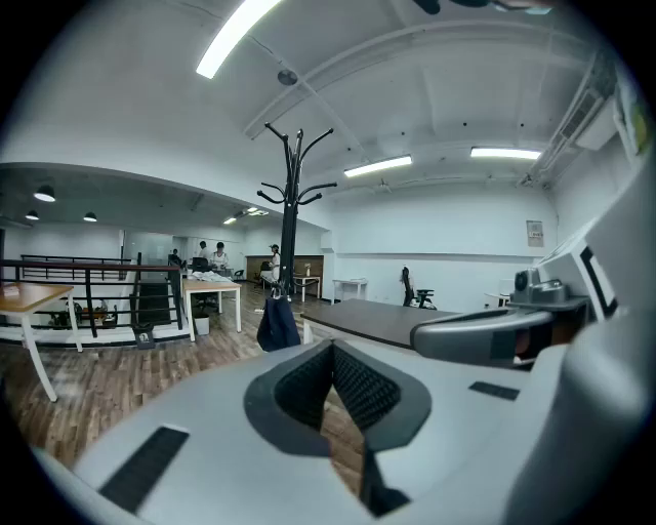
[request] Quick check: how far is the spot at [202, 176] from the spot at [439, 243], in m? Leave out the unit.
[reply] 4.225
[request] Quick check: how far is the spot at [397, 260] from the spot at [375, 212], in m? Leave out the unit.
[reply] 1.217
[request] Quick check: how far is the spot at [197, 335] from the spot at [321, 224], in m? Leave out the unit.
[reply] 3.300
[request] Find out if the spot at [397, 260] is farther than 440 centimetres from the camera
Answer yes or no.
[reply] no
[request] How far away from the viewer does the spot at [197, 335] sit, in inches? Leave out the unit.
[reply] 66.3
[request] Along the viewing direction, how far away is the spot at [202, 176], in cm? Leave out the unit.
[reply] 164.2
